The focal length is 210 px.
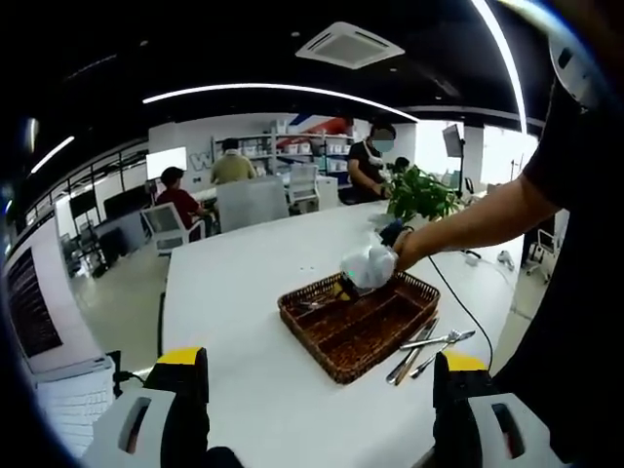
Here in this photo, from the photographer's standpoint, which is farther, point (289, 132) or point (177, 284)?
point (289, 132)

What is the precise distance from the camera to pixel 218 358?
35.8 centimetres

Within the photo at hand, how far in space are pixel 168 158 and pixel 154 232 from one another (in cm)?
127.4

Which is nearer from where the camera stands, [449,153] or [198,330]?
[198,330]

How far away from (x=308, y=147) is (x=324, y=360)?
18.514 feet

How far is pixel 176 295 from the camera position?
0.534 m

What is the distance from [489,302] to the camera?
0.478 metres

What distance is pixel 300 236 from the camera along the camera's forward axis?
0.956m

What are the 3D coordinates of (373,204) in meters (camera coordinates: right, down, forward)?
(0.386, -0.387, 1.536)

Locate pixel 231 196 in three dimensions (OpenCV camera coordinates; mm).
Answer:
(-589, -368, 1184)

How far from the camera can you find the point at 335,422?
251 mm

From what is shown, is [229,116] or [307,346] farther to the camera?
[229,116]

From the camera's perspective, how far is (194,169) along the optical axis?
4.155 meters

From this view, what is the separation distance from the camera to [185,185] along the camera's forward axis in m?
4.183

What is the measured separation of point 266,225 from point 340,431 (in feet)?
3.398

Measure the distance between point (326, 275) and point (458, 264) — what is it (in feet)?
1.729

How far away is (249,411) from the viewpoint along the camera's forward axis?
10.22 inches

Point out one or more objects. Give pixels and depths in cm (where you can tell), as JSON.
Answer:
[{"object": "brown wicker basket", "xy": [356, 327], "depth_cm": 42.4}, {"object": "white table", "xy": [245, 292], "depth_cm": 56.9}, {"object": "black cable", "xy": [456, 298]}, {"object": "potted plant", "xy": [422, 192], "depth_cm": 76.7}]
